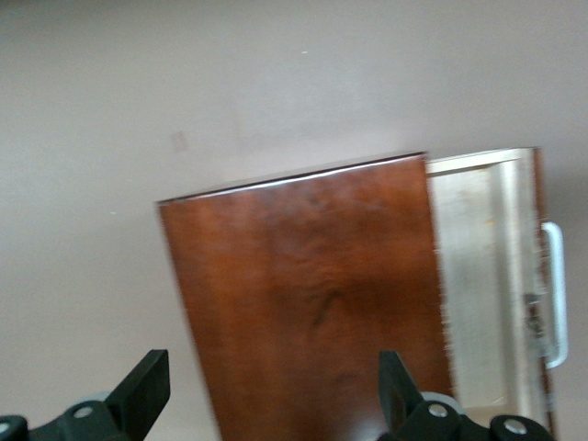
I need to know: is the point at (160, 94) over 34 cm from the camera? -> yes
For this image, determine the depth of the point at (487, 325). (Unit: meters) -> That's 0.441 m.
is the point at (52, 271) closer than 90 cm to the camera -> yes
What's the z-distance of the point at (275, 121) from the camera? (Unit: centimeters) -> Approximately 52.0 cm.
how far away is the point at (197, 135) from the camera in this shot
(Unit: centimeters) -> 53.9 cm from the camera.
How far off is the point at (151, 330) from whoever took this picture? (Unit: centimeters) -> About 62.1 cm from the camera.
